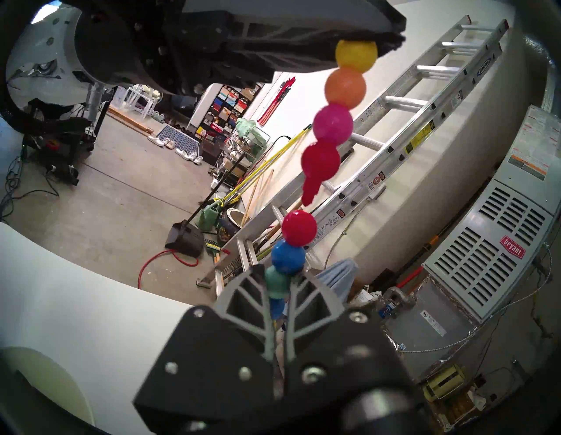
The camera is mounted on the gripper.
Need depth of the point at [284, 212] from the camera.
4.2 ft
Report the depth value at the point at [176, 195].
7.8 ft
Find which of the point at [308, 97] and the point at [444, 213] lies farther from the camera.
The point at [308, 97]
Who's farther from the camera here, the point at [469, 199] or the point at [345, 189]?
The point at [469, 199]
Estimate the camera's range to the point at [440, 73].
3.1 ft
